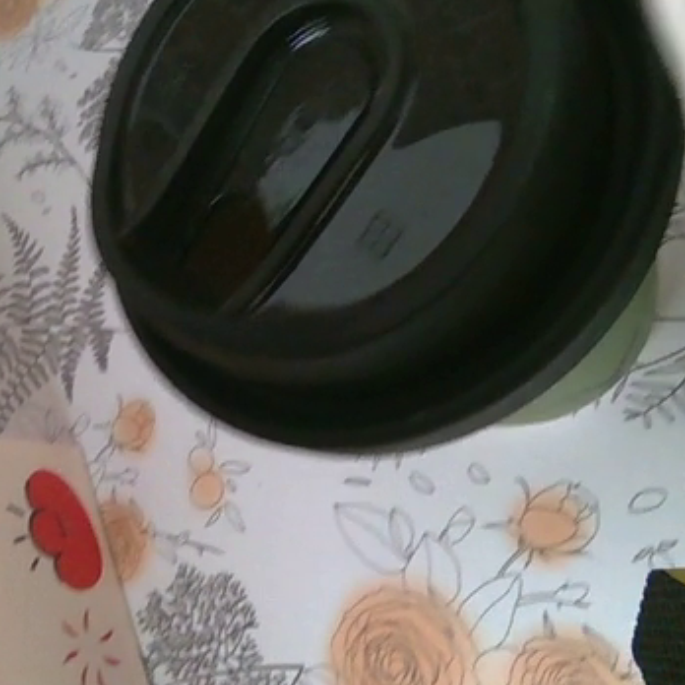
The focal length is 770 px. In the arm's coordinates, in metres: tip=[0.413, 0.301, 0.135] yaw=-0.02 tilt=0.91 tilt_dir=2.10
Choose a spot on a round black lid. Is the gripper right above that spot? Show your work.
Round black lid: pixel (386, 140)
Spot straight below the gripper: (531, 580)
Error right in the image: about 0.022 m, after correcting for the viewing angle (in raw pixels, the point is left of the landing spot)
Error up in the image: about 0.054 m
Image right, in the arm's axes = (cos(yaw), sin(yaw)) = (cos(-0.02), sin(-0.02)) = (1.000, -0.020)
Image up, in the arm's axes = (-sin(yaw), cos(yaw)) = (0.020, 1.000)
Move = error right * image right + error up * image up = 0.022 * (1.000, -0.020) + 0.054 * (0.020, 1.000) = (0.023, 0.054) m
New position = tip + move = (0.413, 0.301) + (0.023, 0.054) = (0.436, 0.355) m
Distance to move = sqrt(0.023^2 + 0.054^2) = 0.059 m
Lined up (within 0.02 m)? 0.059 >= 0.02, so no
